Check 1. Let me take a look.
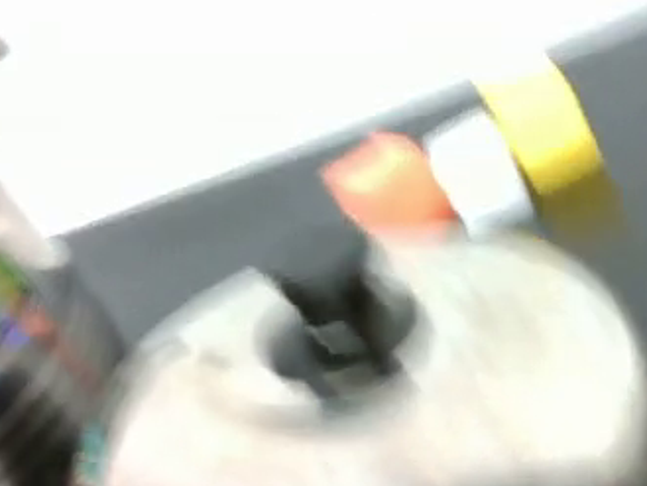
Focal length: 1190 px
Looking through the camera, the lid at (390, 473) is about 0.338 m away.
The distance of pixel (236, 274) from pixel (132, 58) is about 0.177 m.
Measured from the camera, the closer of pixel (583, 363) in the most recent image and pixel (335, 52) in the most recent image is pixel (583, 363) in the most recent image.
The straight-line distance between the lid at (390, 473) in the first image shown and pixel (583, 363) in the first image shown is 0.073 m.
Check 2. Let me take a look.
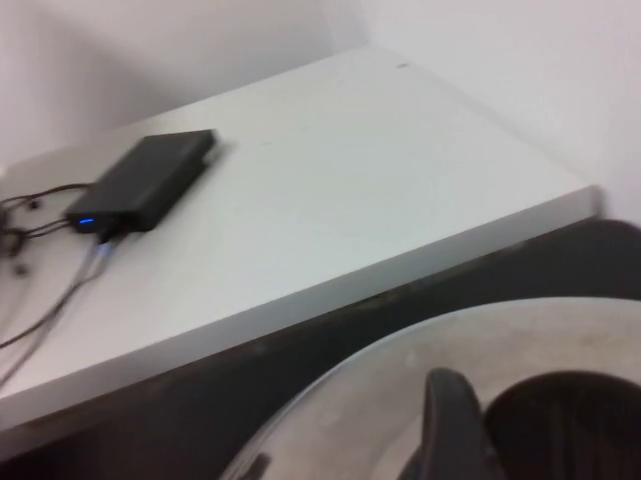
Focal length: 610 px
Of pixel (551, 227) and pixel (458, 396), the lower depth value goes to pixel (458, 396).
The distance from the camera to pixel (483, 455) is 0.085 m.
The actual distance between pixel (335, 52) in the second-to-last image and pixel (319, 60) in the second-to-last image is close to 0.011 m.
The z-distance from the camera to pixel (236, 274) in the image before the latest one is 0.627 m.
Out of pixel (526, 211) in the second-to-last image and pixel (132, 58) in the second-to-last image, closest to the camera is pixel (526, 211) in the second-to-last image.
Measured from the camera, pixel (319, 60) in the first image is 0.710 m away.
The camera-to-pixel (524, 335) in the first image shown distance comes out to 0.378 m.
